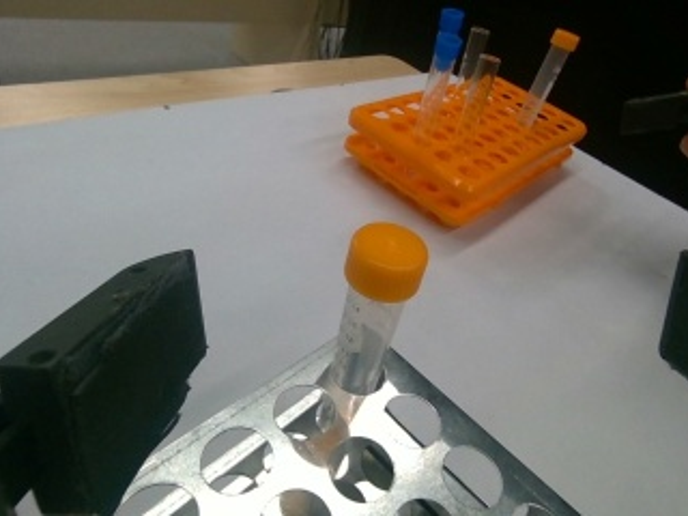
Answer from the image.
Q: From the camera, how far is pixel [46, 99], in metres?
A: ~0.404 metres
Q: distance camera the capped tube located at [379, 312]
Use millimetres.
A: ~126 millimetres
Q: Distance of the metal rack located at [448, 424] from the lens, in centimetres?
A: ~14.6 centimetres
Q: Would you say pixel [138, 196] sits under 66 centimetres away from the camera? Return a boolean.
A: true
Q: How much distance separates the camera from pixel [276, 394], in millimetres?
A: ~143 millimetres
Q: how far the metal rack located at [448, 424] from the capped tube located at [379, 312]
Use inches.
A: ~1.9 inches
